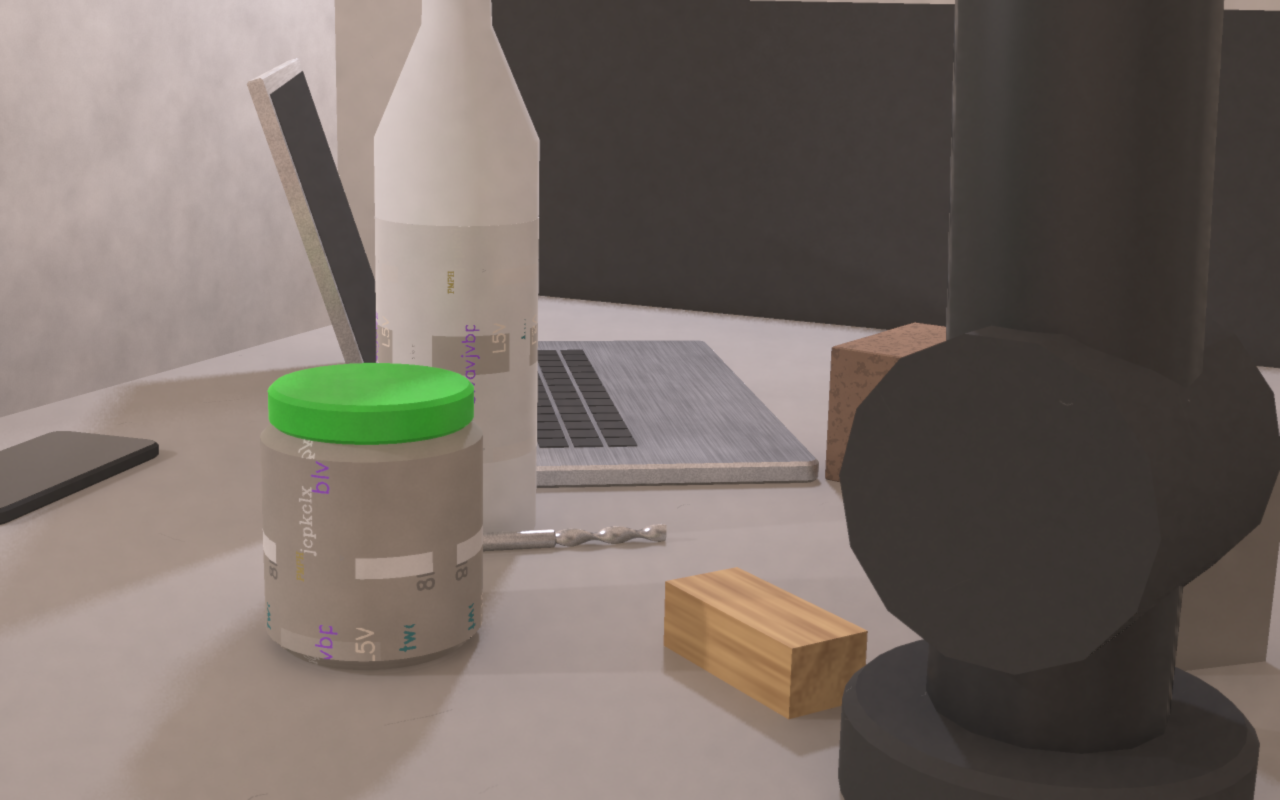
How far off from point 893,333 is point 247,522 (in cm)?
36.5

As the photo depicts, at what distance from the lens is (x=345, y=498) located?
1.967ft

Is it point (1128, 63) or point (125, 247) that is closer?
point (1128, 63)

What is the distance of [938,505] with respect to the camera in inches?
18.56

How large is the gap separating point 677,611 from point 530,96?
2.808ft

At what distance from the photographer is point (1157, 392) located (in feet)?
1.494

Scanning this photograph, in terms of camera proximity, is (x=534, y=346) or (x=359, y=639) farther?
(x=534, y=346)

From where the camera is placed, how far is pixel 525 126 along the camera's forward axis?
0.746 meters

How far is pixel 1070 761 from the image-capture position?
478 millimetres

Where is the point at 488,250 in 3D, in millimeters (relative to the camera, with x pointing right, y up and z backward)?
(-68, 67, -738)

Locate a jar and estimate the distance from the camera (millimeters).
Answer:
[372,514], 601 millimeters

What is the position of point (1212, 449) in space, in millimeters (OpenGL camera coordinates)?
(163, -14, -467)

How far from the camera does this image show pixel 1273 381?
1.170m

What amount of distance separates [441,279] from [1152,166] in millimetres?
368

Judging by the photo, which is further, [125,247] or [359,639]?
[125,247]

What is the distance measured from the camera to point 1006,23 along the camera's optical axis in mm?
452

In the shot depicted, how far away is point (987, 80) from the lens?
459mm

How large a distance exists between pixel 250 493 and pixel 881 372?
1.091 ft

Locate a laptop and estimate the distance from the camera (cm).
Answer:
(581, 385), 104.6 cm
